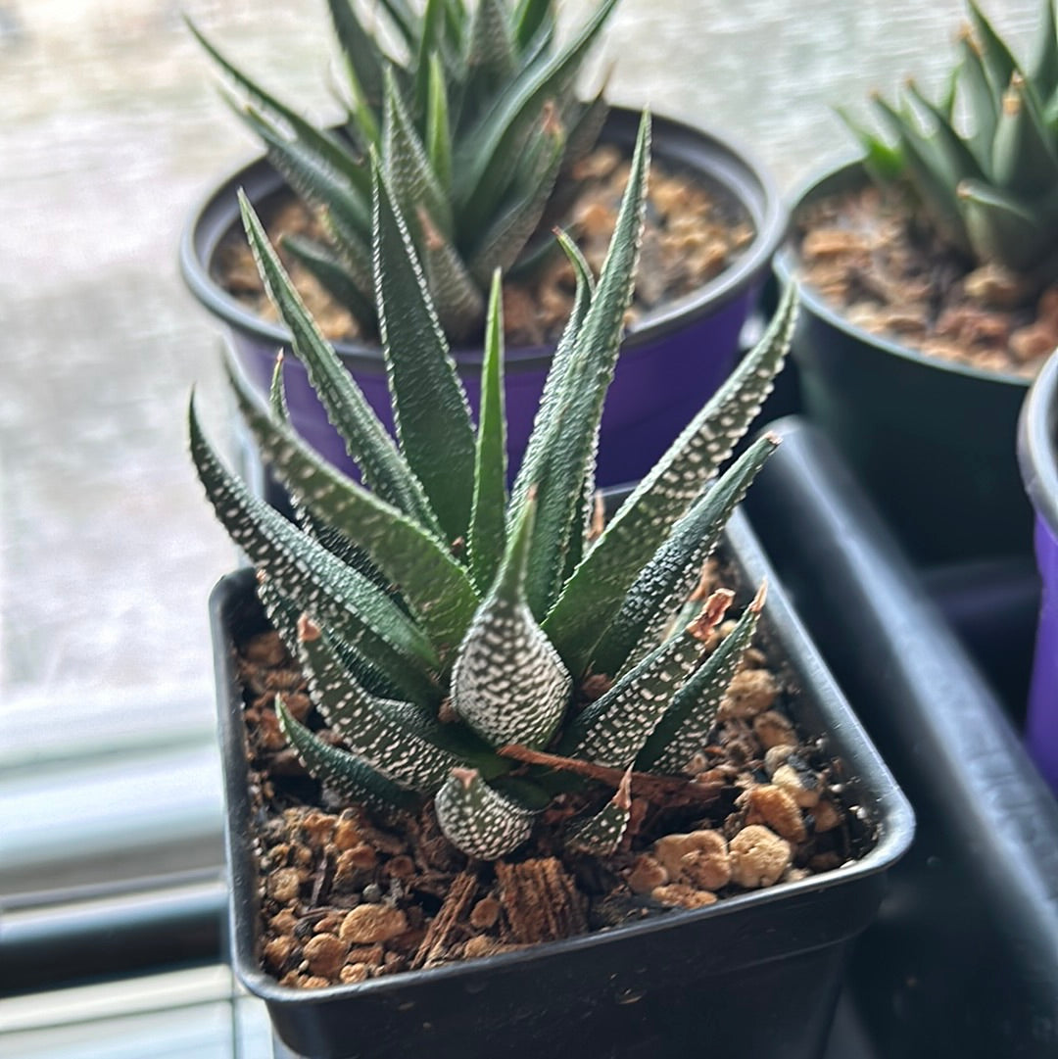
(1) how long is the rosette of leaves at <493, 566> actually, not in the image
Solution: 8.2 cm
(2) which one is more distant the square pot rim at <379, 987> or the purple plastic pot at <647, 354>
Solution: the purple plastic pot
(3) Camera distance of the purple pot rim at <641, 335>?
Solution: 29.3 cm
